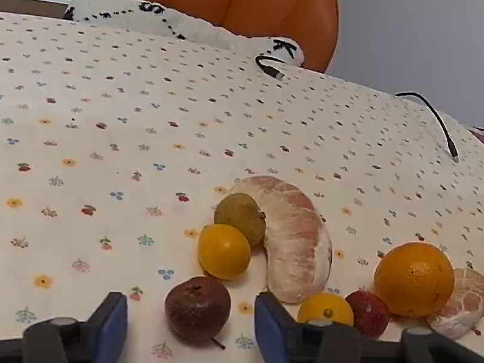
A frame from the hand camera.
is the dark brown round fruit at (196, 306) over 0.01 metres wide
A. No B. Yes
B.
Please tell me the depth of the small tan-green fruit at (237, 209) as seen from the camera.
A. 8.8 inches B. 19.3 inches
A.
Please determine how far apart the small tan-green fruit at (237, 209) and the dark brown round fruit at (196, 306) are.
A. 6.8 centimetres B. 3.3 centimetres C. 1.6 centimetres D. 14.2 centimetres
A.
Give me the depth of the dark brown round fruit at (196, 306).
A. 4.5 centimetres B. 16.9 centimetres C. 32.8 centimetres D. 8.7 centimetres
B.
